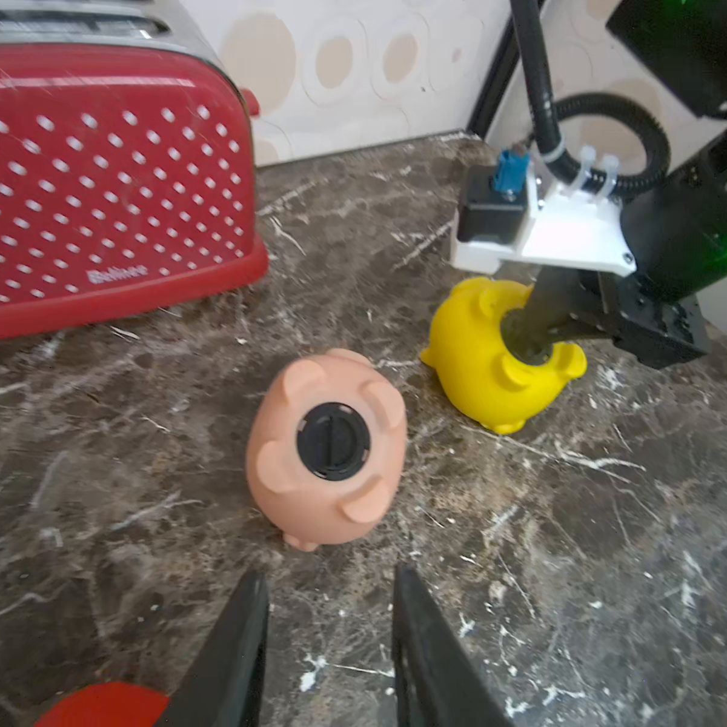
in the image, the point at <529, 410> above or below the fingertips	above
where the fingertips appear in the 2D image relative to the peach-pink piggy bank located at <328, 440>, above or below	below
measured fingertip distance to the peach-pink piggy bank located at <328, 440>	6 inches
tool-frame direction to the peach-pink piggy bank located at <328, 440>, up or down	down
